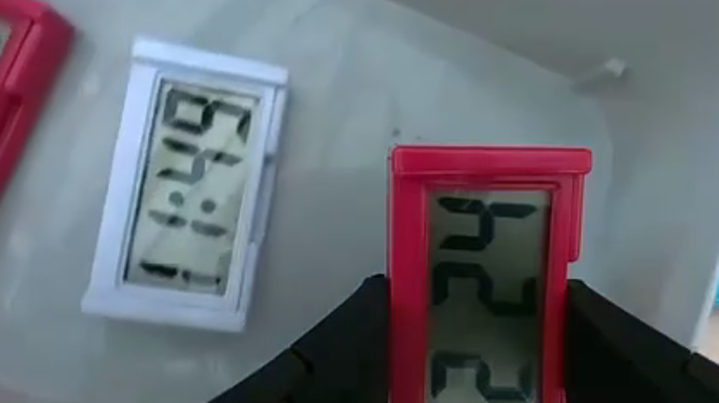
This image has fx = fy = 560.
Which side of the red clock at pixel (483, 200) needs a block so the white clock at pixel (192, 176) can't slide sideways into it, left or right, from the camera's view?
left

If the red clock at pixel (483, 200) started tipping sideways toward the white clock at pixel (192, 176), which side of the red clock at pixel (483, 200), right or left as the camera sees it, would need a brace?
left

